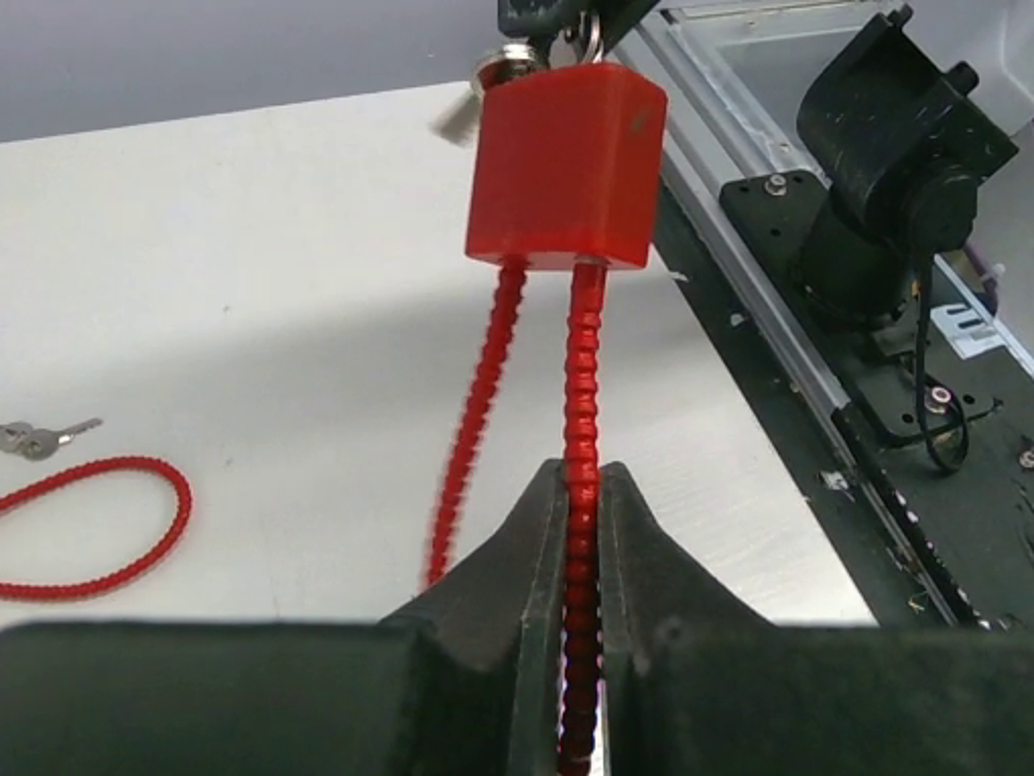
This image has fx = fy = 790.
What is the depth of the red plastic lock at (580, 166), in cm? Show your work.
Actual size ≈ 3.0 cm
Endpoints: (478, 155), (659, 176)
Apparent size = √((659 - 478)² + (176 - 155)²) = 182 px
Depth = focal length × actual size / apparent size = 790 × 3.0 / 182 = 13.0 cm
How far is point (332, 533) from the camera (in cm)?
34.2
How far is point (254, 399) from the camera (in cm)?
37.8
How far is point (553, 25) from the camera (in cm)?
13.7
